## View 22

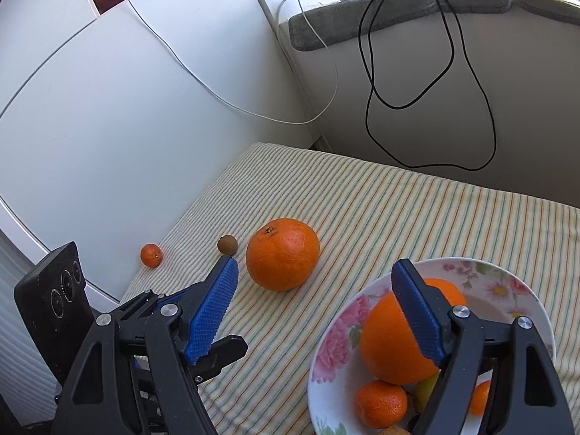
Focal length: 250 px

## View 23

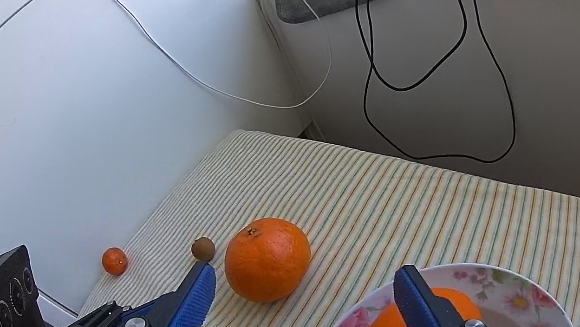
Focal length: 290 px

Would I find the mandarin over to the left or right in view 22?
left
